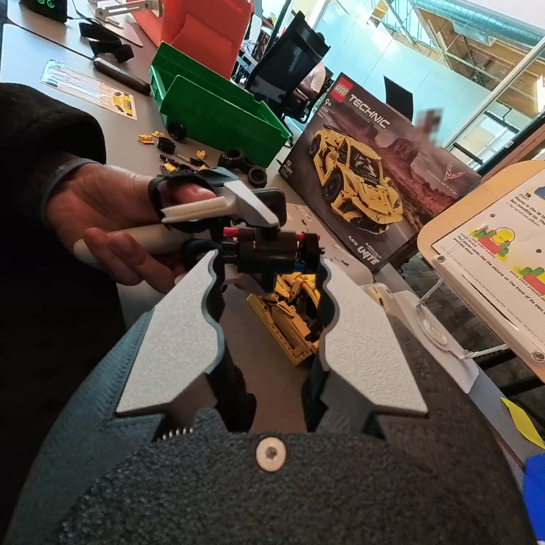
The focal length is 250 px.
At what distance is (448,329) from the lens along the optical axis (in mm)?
2397

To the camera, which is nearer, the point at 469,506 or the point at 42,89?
the point at 469,506

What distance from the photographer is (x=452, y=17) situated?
11.740 ft

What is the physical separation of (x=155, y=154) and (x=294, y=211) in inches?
11.73

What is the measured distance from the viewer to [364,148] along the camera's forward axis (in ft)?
1.851

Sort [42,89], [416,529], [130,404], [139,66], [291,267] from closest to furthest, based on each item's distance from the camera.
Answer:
1. [416,529]
2. [130,404]
3. [291,267]
4. [42,89]
5. [139,66]

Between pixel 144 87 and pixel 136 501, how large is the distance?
2.472ft

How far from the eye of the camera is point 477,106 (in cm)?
325.7

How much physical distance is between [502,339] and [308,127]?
1.971 feet

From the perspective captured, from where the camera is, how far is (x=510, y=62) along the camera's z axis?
3.206 metres

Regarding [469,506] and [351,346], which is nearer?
[469,506]

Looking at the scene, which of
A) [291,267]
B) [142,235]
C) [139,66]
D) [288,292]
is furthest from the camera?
[139,66]

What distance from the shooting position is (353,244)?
0.604 m

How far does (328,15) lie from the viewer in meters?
4.815

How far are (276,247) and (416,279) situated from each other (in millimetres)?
3175

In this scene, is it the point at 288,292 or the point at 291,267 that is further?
the point at 288,292

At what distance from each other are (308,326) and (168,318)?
0.747ft

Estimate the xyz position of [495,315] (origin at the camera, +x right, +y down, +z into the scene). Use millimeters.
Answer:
(348, 68, 382)

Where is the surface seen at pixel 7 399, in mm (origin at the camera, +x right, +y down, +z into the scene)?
(-151, 73, 143)

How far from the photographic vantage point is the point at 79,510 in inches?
1.63

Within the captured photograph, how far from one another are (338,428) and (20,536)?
0.061 metres

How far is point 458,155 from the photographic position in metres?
3.530

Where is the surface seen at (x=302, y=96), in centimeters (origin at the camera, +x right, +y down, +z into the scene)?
(35.9, -205.1, 300.9)
